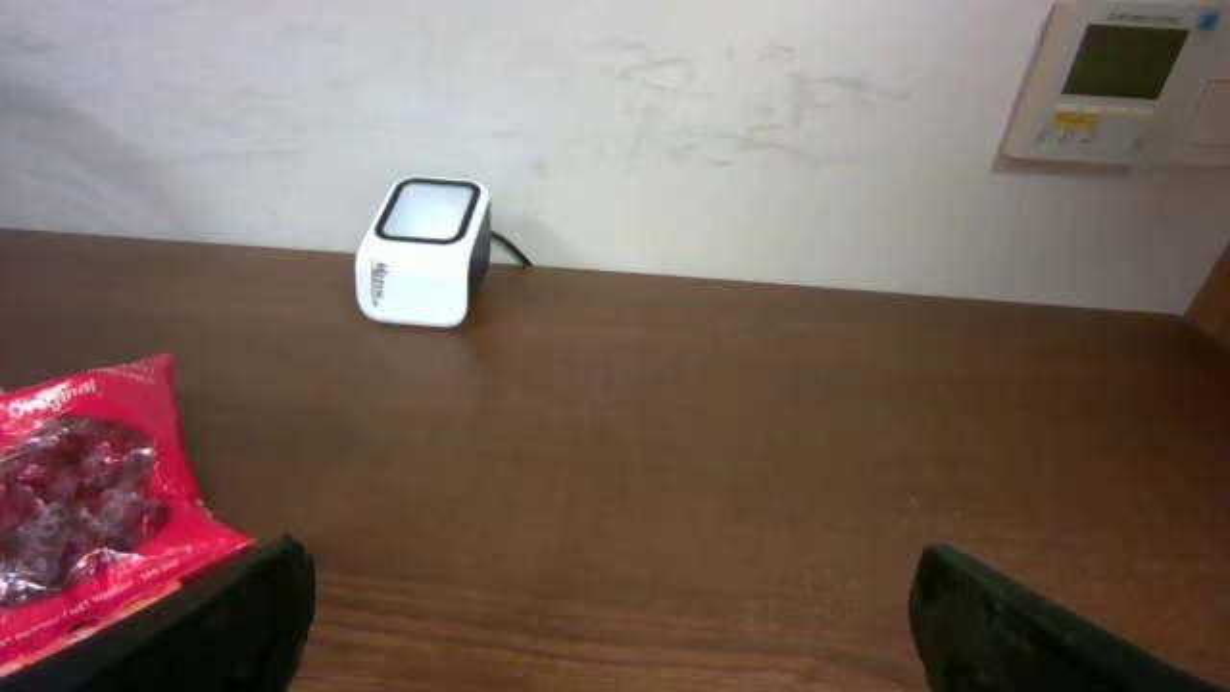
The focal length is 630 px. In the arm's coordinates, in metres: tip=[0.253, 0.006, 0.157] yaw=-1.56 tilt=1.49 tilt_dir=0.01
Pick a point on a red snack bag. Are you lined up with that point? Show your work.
Red snack bag: pixel (108, 527)
Spot straight below the gripper: below the picture
Error right in the picture ≈ -0.202 m
Error up in the picture ≈ 0.117 m
Picture right, in the arm's axes = (cos(yaw), sin(yaw)) = (cos(-1.56), sin(-1.56)) = (0.011, -1.000)
Picture up, in the arm's axes = (-sin(yaw), cos(yaw)) = (1.000, 0.011)
Move = error right * picture right + error up * picture up = -0.202 * (0.011, -1.000) + 0.117 * (1.000, 0.011) = (0.115, 0.203) m
New position = tip + move = (0.253, 0.006) + (0.115, 0.203) = (0.368, 0.209) m
Distance to move = sqrt(0.115^2 + 0.203^2) = 0.233 m
Lined up (within 0.02 m)? 0.233 >= 0.02, so no
